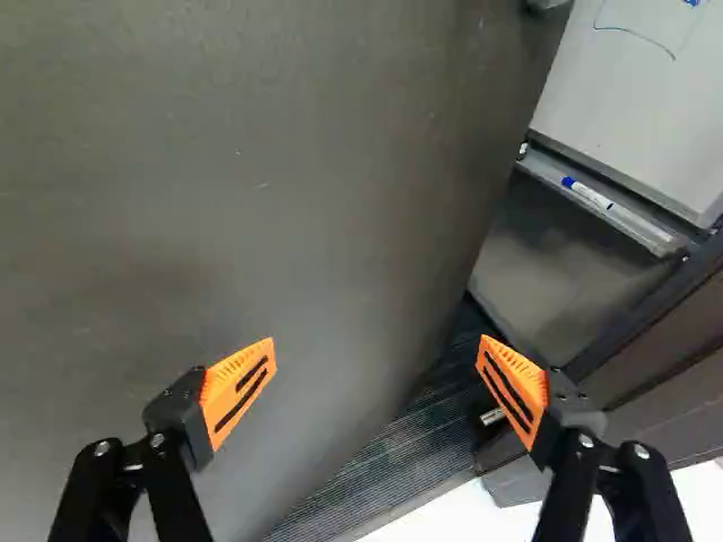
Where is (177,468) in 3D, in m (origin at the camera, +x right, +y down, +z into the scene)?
(-0.066, 0.064, 0.090)

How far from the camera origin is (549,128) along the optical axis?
0.632 meters

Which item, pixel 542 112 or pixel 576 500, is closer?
pixel 576 500

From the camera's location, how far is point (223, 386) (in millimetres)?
127

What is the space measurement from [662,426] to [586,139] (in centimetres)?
56.3

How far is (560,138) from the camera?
615mm

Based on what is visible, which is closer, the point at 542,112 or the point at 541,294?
the point at 542,112

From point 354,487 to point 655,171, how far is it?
40.11 inches

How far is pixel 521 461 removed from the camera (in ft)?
1.857

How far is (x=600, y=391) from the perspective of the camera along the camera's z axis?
0.365m

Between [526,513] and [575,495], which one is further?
[526,513]

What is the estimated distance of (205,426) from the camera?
11.4cm

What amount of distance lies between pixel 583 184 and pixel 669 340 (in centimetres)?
46.1

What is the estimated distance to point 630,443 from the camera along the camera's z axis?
4.14 inches

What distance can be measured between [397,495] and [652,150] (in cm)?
98.8

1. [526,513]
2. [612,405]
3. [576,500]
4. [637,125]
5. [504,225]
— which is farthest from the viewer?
[504,225]

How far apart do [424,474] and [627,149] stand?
36.67 inches

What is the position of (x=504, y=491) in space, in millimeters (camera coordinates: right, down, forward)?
(334, 528, 664)

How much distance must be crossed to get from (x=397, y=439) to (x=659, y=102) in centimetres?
99.7

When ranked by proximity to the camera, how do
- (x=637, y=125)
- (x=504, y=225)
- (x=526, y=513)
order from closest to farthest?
(x=637, y=125)
(x=526, y=513)
(x=504, y=225)

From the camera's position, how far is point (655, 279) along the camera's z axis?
62.9 centimetres

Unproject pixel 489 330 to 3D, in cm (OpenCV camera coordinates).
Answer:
(49.2, 20.3, 111.6)

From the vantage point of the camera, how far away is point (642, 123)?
1.563ft
